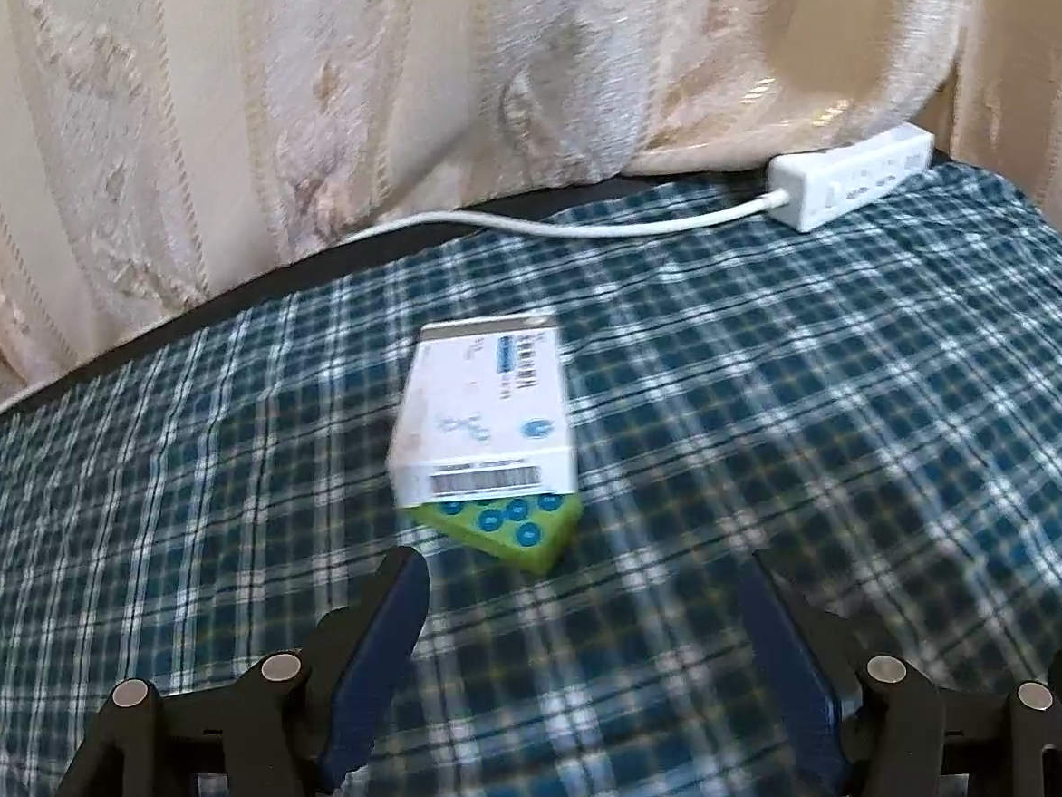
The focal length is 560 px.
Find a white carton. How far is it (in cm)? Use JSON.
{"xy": [487, 410], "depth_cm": 20.0}
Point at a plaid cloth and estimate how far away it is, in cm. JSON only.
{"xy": [760, 355], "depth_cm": 25.0}
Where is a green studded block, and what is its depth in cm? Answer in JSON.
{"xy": [520, 532], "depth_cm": 18.4}
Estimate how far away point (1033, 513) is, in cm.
17.1
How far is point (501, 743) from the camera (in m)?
0.148
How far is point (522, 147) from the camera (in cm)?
33.0
